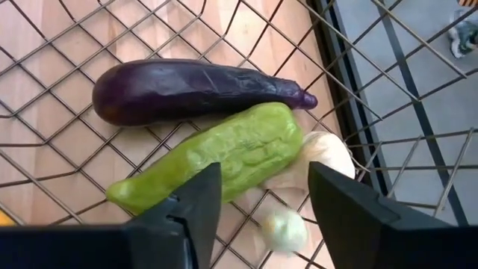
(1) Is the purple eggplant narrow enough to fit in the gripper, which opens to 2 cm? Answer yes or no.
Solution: No.
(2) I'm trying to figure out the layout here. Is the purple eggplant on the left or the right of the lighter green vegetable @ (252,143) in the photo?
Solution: Left.
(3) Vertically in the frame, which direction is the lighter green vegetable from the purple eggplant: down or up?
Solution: Down.
